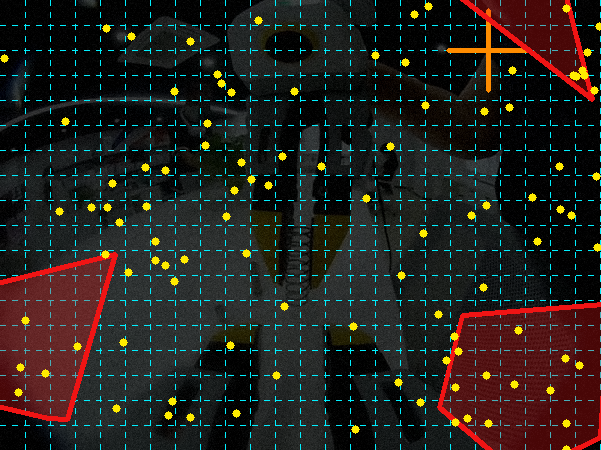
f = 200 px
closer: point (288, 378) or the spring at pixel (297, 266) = spring at pixel (297, 266)
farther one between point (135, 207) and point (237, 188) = point (135, 207)
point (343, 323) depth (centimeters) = 23.7
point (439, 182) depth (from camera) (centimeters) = 322.4
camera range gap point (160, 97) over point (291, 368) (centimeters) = 237.7
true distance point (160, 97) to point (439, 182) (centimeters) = 595.1
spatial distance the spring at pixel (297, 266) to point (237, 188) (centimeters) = 72.7
